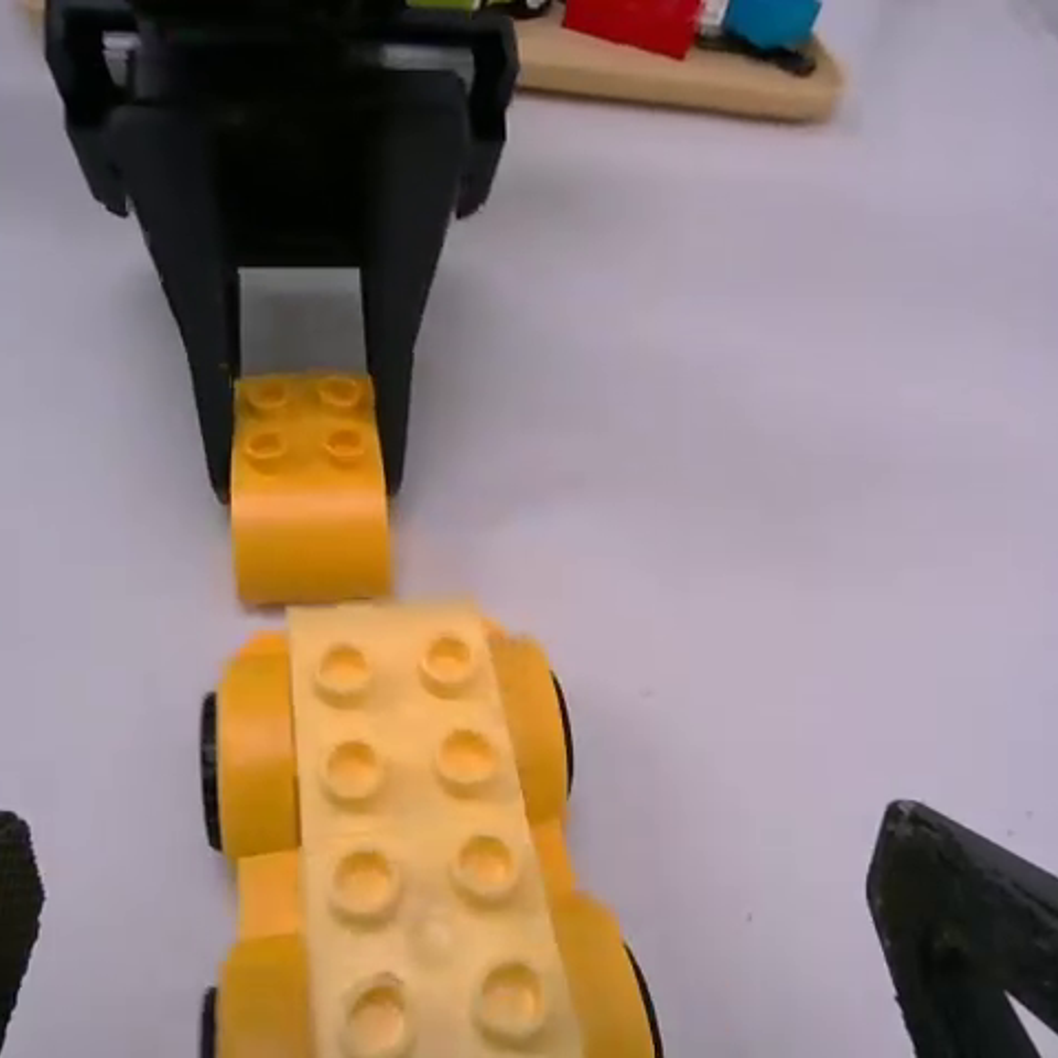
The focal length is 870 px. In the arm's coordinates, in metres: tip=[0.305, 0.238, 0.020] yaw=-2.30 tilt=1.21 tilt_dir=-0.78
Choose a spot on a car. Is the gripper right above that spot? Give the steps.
Car: at (424, 884)
Going straight down, the gripper lands at: (433, 920)
Gap right in the image ≈ -0.001 m
Gap up in the image ≈ 0.004 m
Image right, in the arm's axes = (cos(yaw), sin(yaw)) = (cos(-2.30), sin(-2.30)) = (-0.666, -0.746)
Image up, in the arm's axes = (-sin(yaw), cos(yaw)) = (0.746, -0.666)
Move = gap right × image right + gap up × image up = -0.001 × (-0.666, -0.746) + 0.004 × (0.746, -0.666) = (0.004, -0.002) m
Goal = tip + move = (0.305, 0.238) + (0.004, -0.002) = (0.309, 0.236) m
Length of the move = √(0.004² + (-0.002)²) = 0.004 m
Lined up (within 0.02 m)? 0.004 < 0.02, so yes
